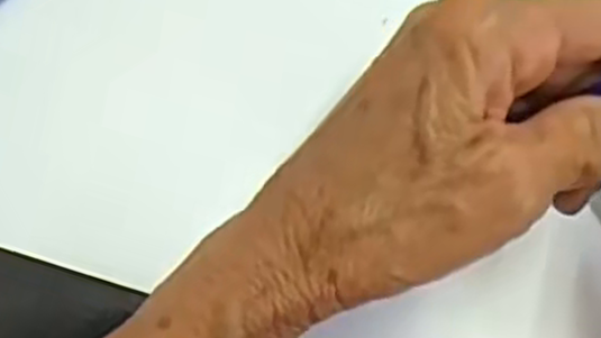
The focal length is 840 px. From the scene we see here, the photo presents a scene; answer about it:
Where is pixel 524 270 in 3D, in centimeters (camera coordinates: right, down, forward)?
(6.9, 3.1, 28.3)

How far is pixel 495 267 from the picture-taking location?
0.282 m

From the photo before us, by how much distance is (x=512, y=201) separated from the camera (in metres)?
0.192

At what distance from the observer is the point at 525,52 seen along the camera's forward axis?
7.80 inches

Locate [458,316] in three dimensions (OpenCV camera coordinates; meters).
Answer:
(0.047, 0.045, 0.272)

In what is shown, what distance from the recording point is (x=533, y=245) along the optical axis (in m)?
0.287

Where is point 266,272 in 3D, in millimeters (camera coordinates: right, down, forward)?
(-8, 24, 200)

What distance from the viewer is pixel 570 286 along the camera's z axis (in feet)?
0.934

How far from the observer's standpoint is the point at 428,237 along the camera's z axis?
19.4cm

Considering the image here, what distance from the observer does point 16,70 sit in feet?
0.901

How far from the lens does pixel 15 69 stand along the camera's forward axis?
27.4 centimetres

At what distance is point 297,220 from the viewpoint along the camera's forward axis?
0.199 meters
